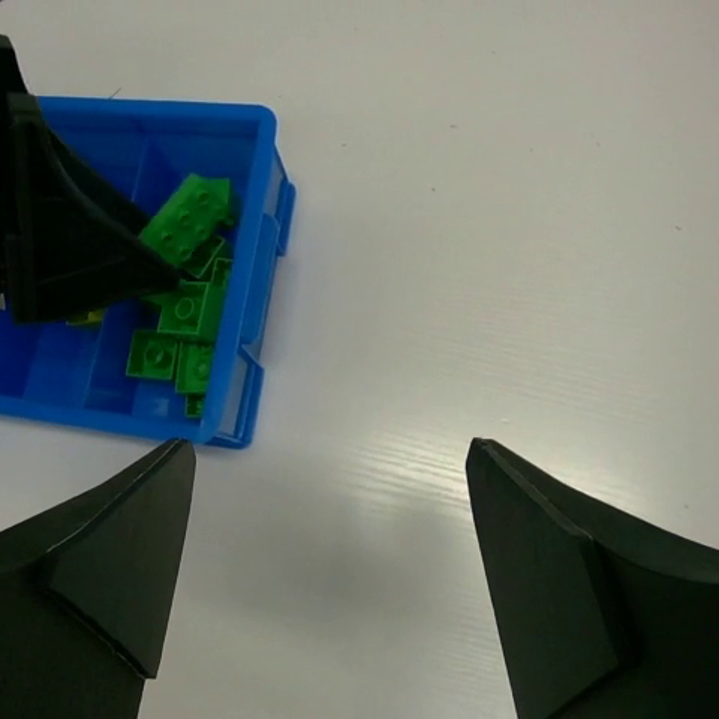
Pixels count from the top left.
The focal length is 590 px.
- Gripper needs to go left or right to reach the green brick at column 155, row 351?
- Left.
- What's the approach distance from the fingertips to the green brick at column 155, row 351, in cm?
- 17.5 cm.
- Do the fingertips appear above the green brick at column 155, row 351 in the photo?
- No.
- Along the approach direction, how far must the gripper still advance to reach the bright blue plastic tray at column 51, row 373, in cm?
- 18.3 cm.
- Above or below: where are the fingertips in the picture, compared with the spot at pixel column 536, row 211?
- Below.
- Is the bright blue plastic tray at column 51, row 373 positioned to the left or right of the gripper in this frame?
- Left.
